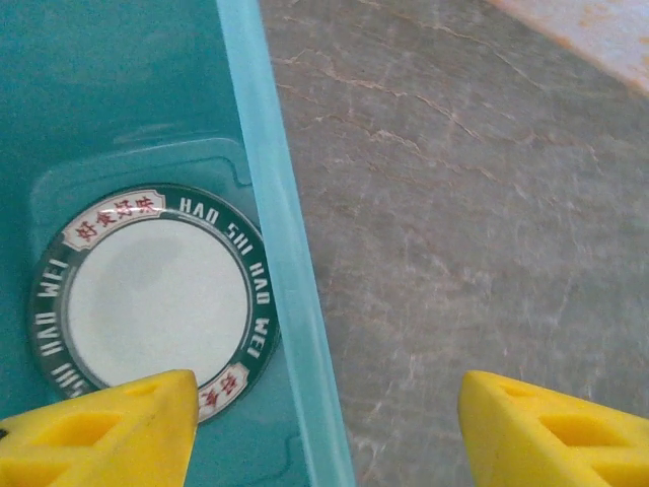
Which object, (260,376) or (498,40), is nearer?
(260,376)

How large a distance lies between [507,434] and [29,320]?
1.063 feet

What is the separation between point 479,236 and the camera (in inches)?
12.64

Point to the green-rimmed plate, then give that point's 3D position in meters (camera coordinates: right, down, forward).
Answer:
(152, 289), at (-0.130, 0.037, 0.292)

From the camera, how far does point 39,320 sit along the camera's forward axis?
282 mm

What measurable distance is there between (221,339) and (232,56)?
0.688ft

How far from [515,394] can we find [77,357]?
306 mm

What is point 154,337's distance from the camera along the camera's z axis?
289mm

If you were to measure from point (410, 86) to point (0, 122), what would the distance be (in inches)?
11.43

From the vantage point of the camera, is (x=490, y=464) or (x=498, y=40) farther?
(x=498, y=40)

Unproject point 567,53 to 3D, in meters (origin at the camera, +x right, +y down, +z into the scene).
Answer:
(0.207, -0.162, 0.340)

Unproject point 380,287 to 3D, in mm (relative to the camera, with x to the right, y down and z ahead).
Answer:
(41, 37, 314)

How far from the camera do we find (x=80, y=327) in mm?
287

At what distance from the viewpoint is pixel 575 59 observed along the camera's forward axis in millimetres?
340

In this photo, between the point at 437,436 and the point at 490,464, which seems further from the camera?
the point at 437,436

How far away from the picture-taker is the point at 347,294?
1.024ft

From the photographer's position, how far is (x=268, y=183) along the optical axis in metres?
0.132

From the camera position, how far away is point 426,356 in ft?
1.019
